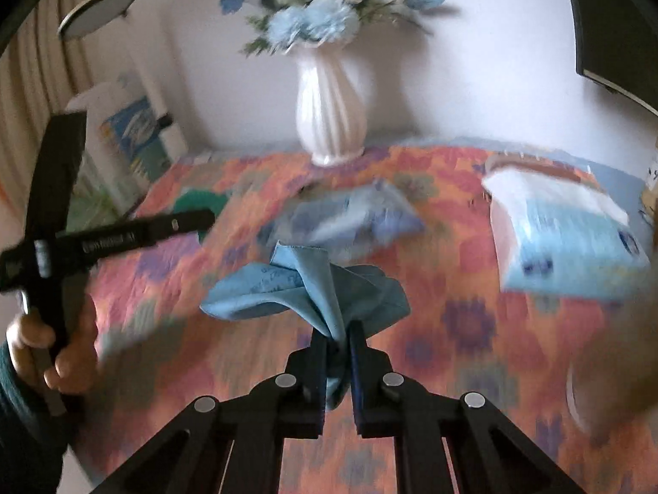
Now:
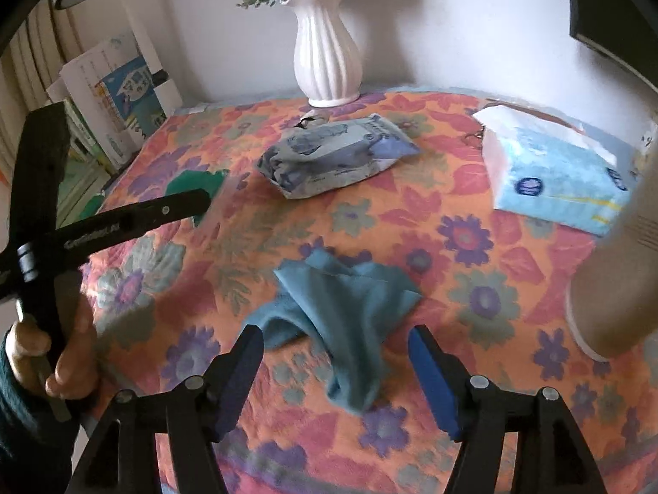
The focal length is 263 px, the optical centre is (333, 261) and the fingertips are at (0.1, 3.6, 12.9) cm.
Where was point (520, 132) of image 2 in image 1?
[531, 205]
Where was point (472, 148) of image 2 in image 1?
[479, 214]
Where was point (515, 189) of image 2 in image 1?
[523, 271]
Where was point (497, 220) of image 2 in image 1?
[503, 303]
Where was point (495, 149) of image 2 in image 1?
[504, 223]
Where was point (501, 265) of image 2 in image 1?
[505, 354]
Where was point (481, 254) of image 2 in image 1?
[485, 343]
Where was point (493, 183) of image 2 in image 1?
[501, 259]
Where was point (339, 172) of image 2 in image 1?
[340, 250]
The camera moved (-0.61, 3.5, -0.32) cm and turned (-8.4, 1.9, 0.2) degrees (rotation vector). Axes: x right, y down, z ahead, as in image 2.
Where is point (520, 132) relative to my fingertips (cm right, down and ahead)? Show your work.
In image 1: (531, 205)
Lens distortion: too large to triangulate
Estimated depth ≈ 13.5 cm
Right of the camera ≈ 13.2 cm
Down from the camera ≈ -9.1 cm
From the fingertips = (right, down, depth) - fingertips = (13.2, -9.1, 13.5) - (0.1, 3.6, 12.9) = (13.1, -12.7, 0.6) cm
Between the fingers? no
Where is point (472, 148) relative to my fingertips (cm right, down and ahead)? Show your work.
In image 1: (479, 214)
Lens distortion: too large to triangulate
Estimated depth ≈ 22.0 cm
Right of the camera ≈ 13.9 cm
Down from the camera ≈ -11.4 cm
From the fingertips = (right, down, depth) - fingertips = (13.9, -11.4, 22.0) - (0.1, 3.6, 12.9) = (13.8, -15.0, 9.1) cm
Between the fingers? no
